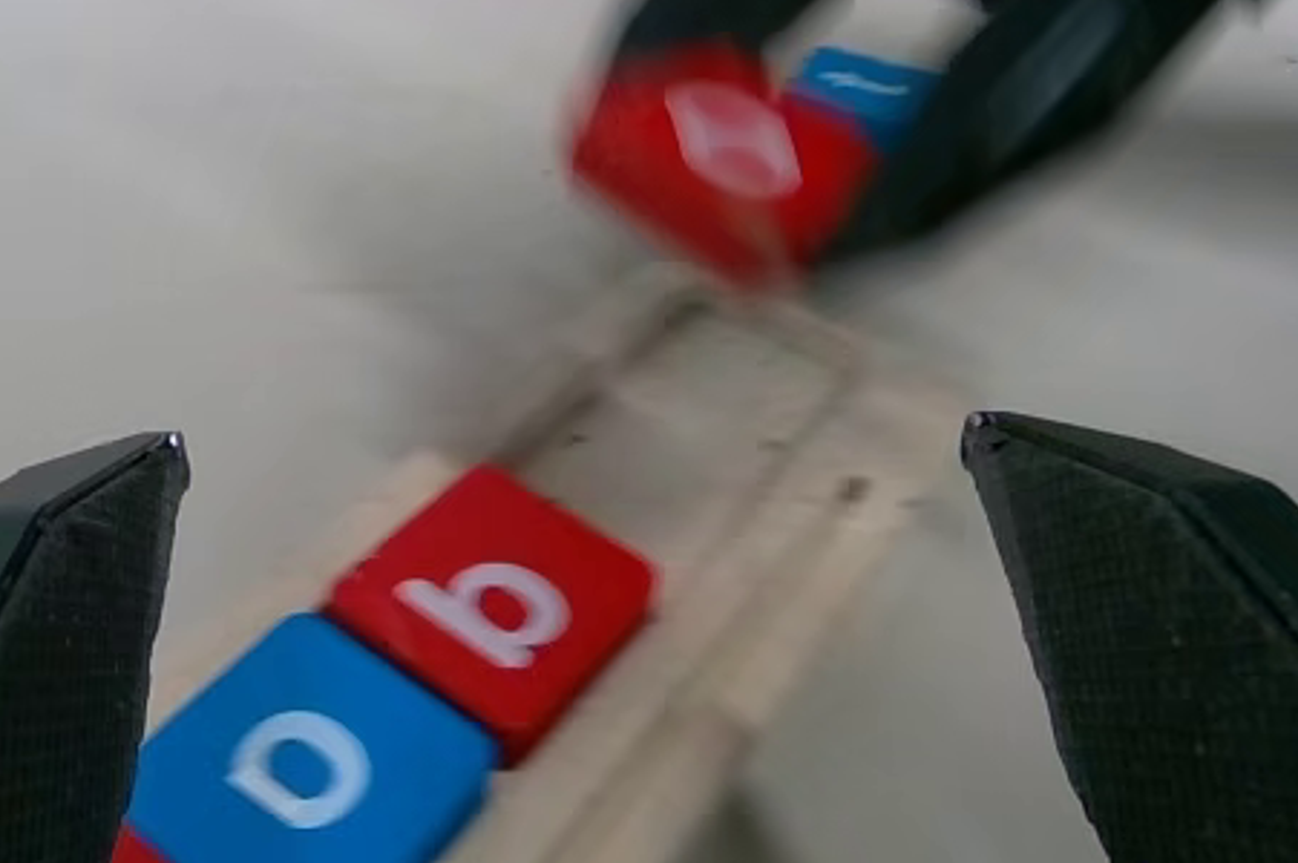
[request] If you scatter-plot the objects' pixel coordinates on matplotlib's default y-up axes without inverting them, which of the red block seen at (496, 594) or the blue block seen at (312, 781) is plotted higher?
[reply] the blue block
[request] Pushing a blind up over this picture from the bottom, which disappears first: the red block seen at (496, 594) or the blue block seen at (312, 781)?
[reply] the blue block
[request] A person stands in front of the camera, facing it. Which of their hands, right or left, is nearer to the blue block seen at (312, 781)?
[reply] right
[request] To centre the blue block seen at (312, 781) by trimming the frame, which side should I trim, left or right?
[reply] right
